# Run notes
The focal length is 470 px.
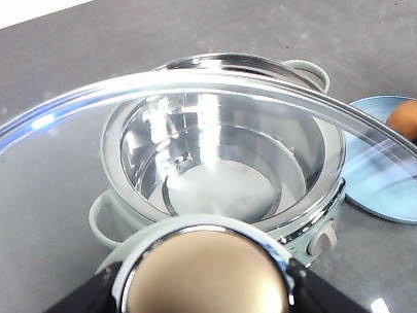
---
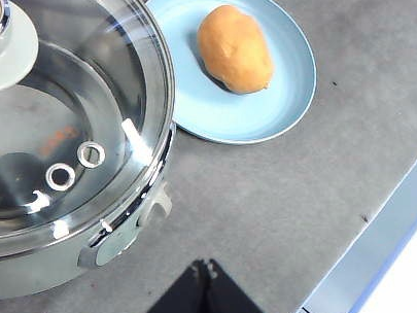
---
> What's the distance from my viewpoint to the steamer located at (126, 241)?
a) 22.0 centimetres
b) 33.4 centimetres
b)
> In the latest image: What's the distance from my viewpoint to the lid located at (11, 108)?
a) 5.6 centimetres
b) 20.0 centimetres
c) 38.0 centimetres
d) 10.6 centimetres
c)
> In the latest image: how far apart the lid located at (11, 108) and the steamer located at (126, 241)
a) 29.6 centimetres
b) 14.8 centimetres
b)
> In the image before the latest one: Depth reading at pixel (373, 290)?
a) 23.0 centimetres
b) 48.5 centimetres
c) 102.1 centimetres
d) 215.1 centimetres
b)
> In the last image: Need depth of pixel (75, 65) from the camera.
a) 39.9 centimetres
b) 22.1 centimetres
a)
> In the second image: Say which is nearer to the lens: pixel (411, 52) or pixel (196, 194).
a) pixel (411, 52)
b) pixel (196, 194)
b)
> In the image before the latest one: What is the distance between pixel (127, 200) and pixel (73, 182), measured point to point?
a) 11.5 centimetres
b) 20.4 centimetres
b)
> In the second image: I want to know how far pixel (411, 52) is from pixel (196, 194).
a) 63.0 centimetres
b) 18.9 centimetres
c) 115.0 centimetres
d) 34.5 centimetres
d)
